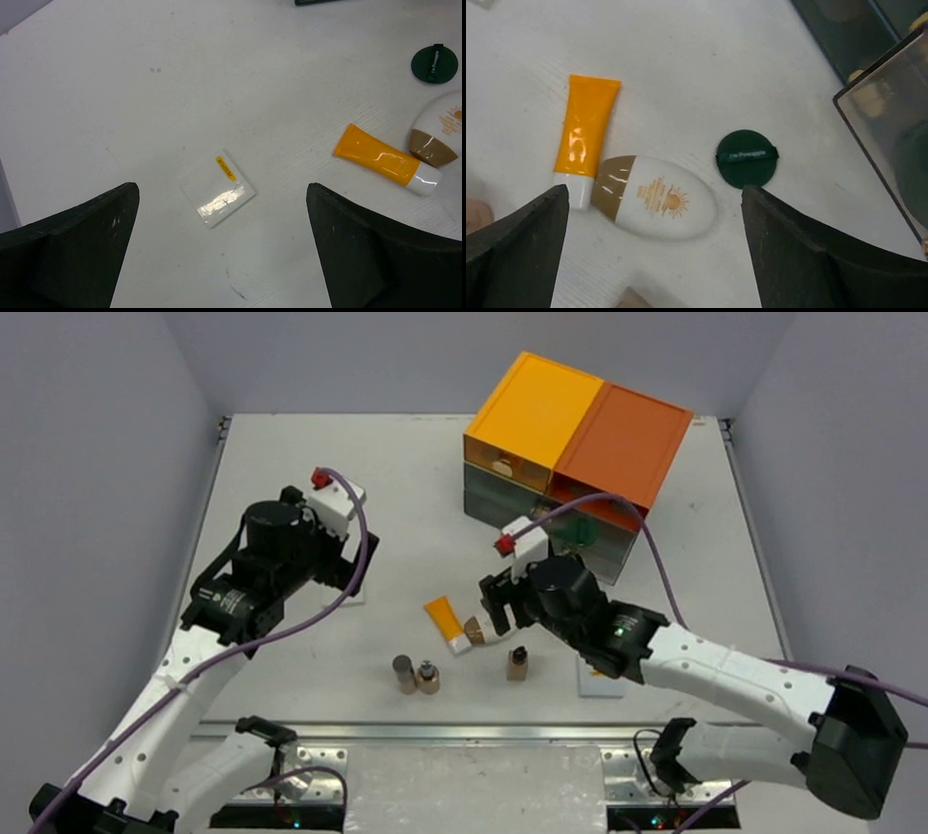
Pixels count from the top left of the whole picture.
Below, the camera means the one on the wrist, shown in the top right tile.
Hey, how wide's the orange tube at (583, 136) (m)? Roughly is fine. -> That'd be about 0.03 metres.
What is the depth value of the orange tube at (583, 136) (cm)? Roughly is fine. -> Approximately 31 centimetres.
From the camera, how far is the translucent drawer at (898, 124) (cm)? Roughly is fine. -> 28 centimetres, roughly.
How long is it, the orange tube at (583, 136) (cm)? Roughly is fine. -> It measures roughly 11 centimetres.
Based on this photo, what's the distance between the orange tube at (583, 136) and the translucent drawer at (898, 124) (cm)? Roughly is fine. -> They're about 24 centimetres apart.
